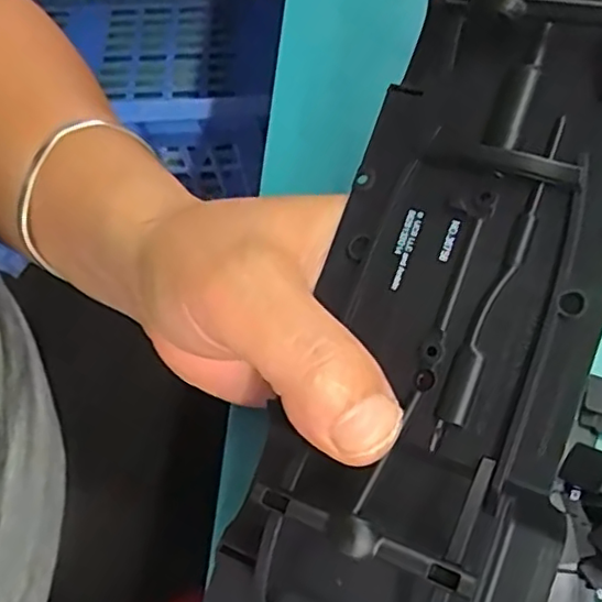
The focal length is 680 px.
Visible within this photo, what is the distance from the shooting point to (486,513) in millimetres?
149

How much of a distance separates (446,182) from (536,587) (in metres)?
0.098

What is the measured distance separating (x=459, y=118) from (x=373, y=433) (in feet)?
0.264

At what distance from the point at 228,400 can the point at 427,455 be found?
82 millimetres

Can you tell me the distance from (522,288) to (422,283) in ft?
0.079

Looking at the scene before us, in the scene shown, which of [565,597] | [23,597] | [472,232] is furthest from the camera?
[23,597]

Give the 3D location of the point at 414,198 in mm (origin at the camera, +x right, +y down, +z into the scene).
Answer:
(28, -25, 166)

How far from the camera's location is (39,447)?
33.5cm

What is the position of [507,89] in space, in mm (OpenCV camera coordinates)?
(50, -51, 160)

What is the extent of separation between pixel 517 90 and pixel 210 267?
8.4 centimetres

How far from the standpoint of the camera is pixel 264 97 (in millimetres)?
1247

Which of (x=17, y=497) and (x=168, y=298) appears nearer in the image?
(x=168, y=298)

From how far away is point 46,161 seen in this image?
9.65 inches

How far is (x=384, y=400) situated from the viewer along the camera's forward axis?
14.7 cm

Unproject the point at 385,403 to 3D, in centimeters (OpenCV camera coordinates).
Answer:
(1.9, 2.3, 14.7)

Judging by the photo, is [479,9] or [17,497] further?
[17,497]

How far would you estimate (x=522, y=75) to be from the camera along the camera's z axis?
0.159 metres

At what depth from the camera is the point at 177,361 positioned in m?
0.207

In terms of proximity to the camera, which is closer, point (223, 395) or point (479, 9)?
point (479, 9)

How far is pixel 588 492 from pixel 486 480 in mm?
71

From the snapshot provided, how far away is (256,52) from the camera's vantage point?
1222mm

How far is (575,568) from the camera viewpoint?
19.2cm

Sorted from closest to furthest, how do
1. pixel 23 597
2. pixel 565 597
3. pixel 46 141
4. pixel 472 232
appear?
1. pixel 472 232
2. pixel 565 597
3. pixel 46 141
4. pixel 23 597
